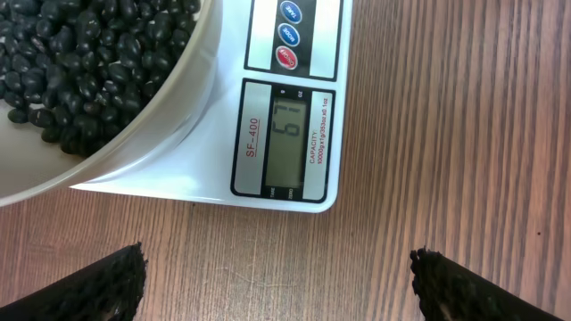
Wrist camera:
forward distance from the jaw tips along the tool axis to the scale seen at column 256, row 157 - 8 cm
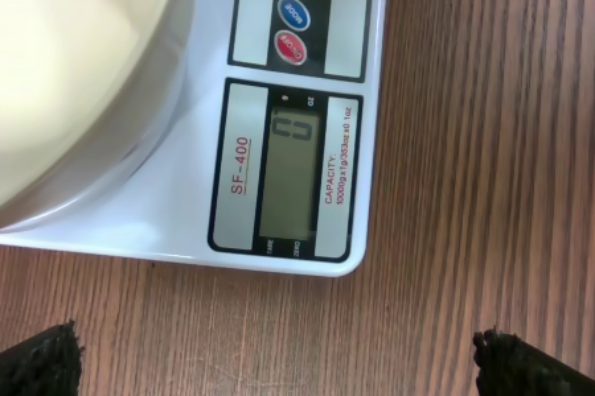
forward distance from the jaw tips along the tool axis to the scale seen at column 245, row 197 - 8 cm
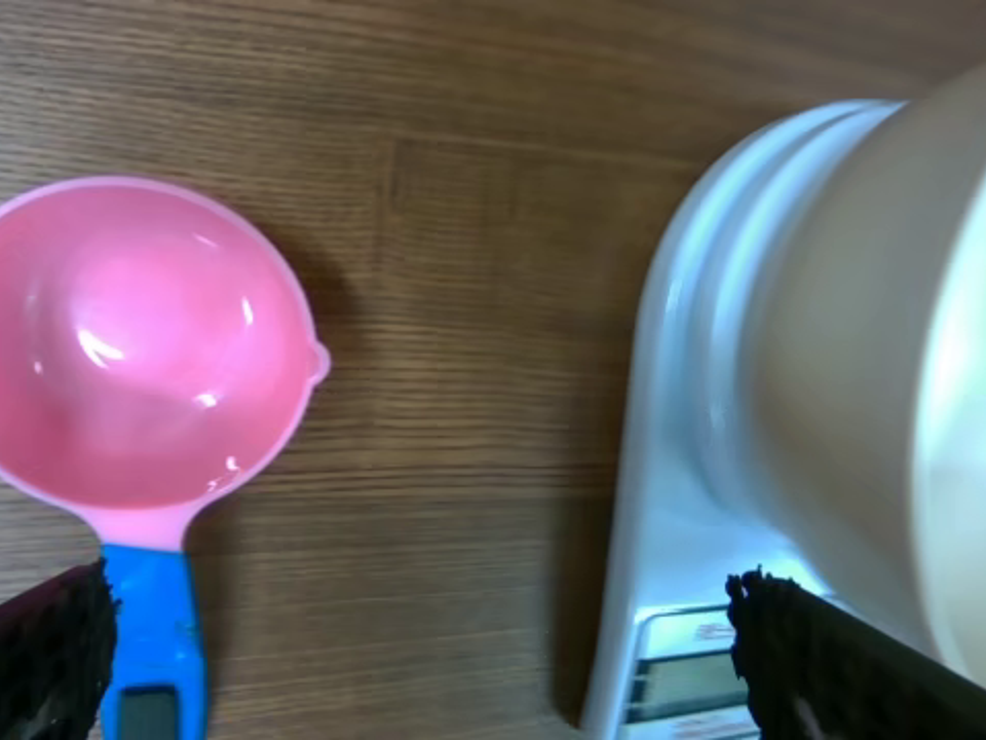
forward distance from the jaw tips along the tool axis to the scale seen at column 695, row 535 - 9 cm
